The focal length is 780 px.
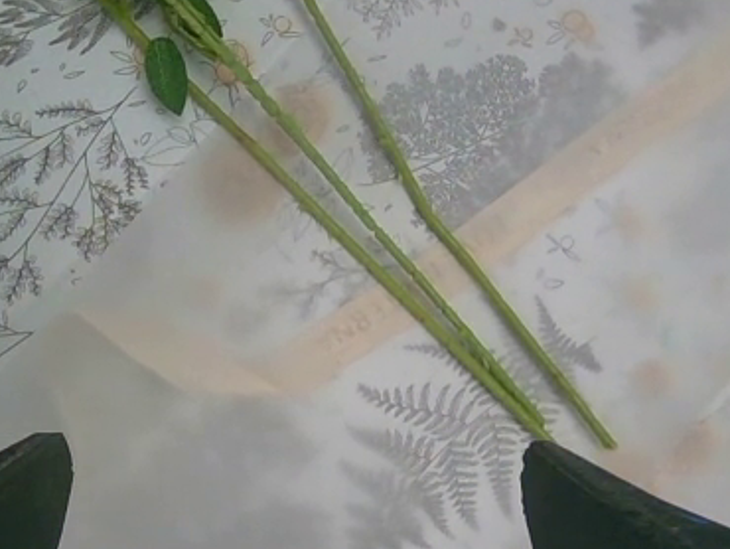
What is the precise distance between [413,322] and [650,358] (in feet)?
0.39

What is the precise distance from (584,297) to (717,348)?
0.241 ft

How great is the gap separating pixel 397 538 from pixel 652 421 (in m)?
0.14

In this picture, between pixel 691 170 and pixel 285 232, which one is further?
pixel 691 170

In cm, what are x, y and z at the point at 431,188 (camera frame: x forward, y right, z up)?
(37.5, 3.1, 4.0)

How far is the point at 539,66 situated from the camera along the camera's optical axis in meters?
0.39

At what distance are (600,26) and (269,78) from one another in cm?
16.1

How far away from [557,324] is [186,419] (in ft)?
0.60

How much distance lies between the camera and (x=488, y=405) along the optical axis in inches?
14.74

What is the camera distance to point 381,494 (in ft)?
1.19

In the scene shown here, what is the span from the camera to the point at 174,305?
352 millimetres

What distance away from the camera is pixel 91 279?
1.135ft

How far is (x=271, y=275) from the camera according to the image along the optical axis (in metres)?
0.36

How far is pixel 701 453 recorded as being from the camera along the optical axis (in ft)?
1.28

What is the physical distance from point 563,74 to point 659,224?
0.09m

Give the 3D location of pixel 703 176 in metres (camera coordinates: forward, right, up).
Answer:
(0.398, 0.164, 0.047)

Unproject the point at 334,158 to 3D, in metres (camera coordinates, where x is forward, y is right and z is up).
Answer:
(0.368, -0.015, 0.053)

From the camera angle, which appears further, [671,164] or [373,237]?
[671,164]

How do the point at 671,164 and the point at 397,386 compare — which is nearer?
the point at 397,386

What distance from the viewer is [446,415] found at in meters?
0.37

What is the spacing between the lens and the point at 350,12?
1.224ft
